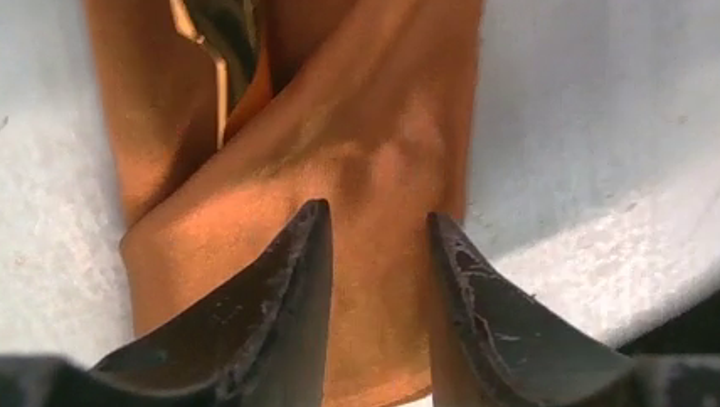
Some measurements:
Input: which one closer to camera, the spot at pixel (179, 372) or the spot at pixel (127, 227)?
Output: the spot at pixel (179, 372)
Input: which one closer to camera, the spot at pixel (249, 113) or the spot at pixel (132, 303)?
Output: the spot at pixel (249, 113)
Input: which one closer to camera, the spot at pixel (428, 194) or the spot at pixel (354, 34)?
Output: the spot at pixel (354, 34)
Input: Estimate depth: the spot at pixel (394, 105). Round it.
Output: ~17 centimeters
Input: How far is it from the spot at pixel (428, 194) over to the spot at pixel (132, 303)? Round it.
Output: ~8 centimeters
